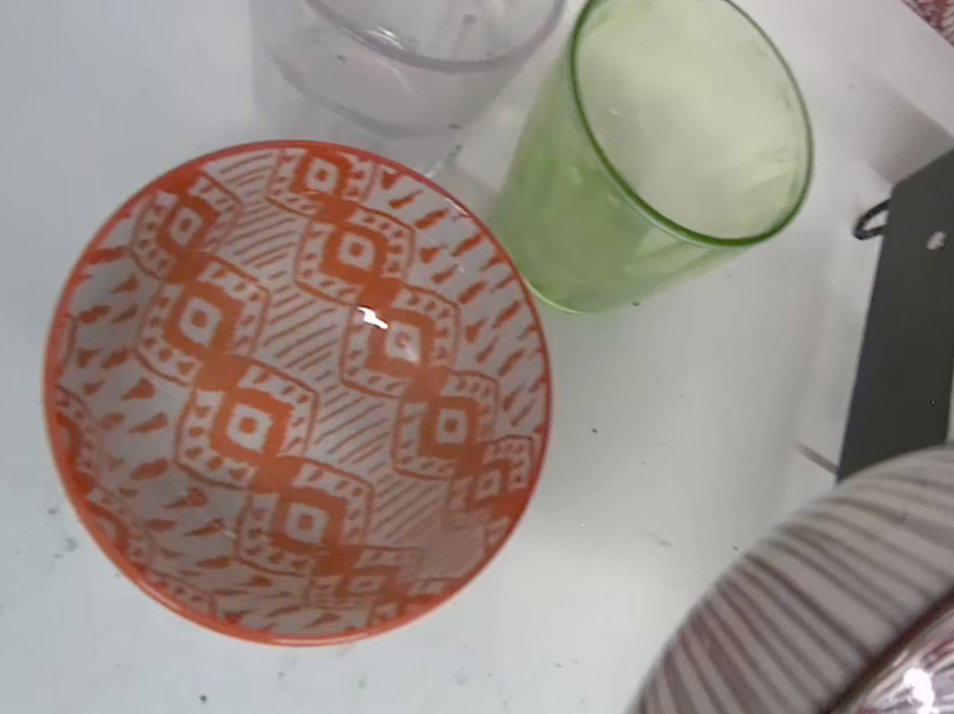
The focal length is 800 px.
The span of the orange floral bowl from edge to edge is 117 mm.
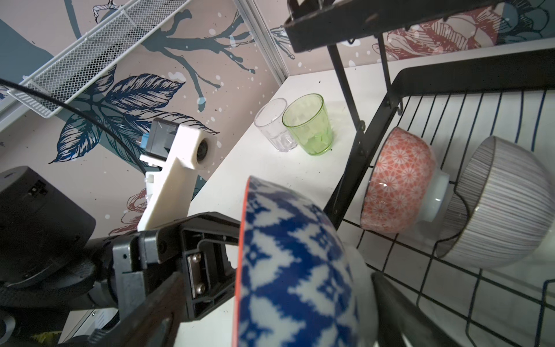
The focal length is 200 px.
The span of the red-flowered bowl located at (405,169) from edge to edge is 67 mm.
